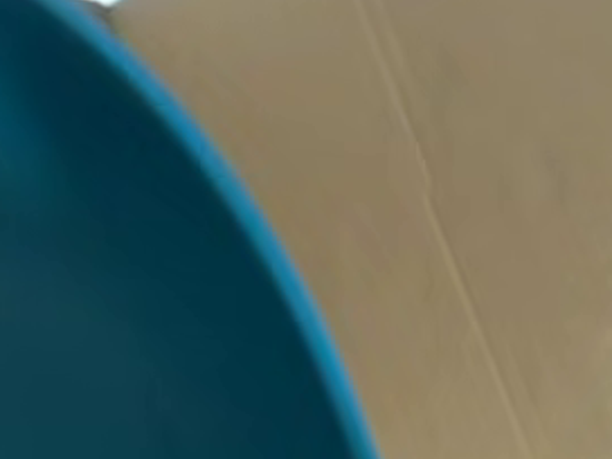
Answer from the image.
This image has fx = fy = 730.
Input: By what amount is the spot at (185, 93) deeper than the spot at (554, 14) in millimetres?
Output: ~130 mm
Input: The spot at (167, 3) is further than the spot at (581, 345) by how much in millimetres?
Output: ~118 mm
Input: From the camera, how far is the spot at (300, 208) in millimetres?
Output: ~466 mm
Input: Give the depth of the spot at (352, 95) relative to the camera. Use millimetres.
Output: ~439 mm
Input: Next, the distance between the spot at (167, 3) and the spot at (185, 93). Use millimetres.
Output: ~58 mm
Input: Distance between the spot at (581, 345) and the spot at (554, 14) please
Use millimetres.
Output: ~176 mm
